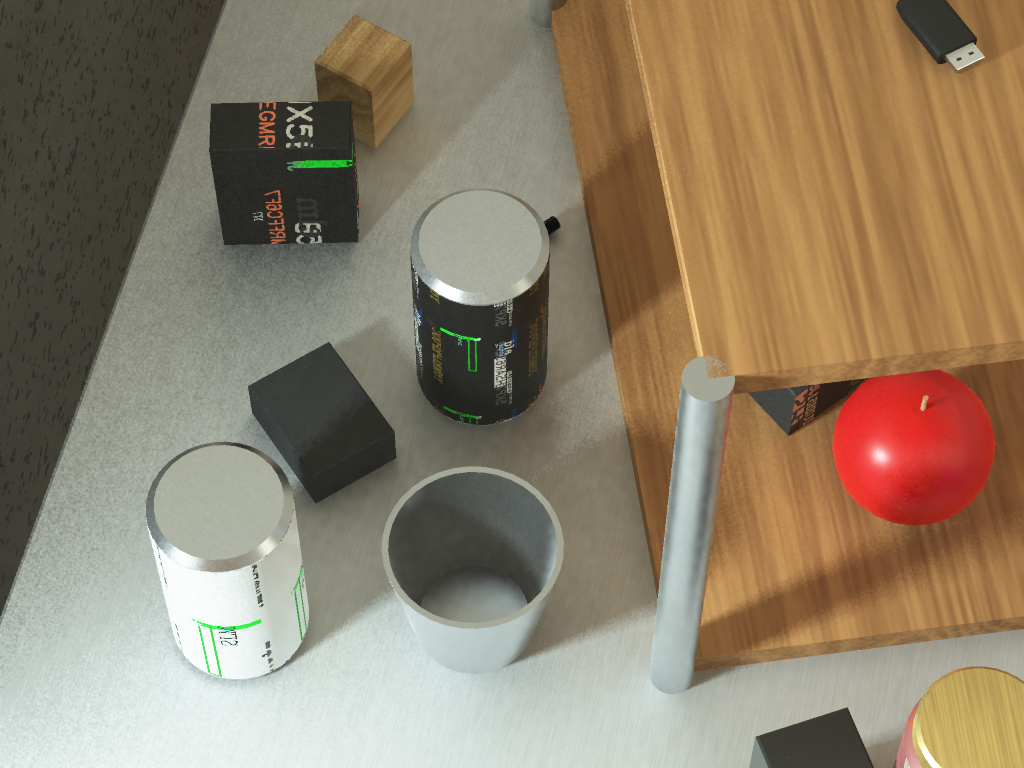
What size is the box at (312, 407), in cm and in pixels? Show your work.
Actual span ≈ 6.8 cm
Endpoints: (284, 366), (361, 477)
Span in the image = √((361 − 284)² + (477 − 366)²) = 135 px
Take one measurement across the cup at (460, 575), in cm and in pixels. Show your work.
Actual span ≈ 9.6 cm
Endpoints: (427, 653), (505, 472)
Span in the image = √((505 − 427)² + (653 − 472)²) = 197 px
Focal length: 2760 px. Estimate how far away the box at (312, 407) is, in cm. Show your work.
Depth = focal length × actual span / span in the image = 2760 × 6.8 / 135 = 139.0 cm
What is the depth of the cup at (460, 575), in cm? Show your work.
Depth = focal length × actual span / span in the image = 2760 × 9.6 / 197 = 134.5 cm
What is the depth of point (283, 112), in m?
1.384
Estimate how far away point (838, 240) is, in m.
1.117
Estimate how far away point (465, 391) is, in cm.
136.0
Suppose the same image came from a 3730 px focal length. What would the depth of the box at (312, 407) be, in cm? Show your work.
Depth = focal length × actual span / span in the image = 3730 × 6.8 / 135 = 187.9 cm
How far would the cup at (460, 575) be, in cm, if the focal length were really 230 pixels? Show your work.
Depth = focal length × actual span / span in the image = 230 × 9.6 / 197 = 11.2 cm
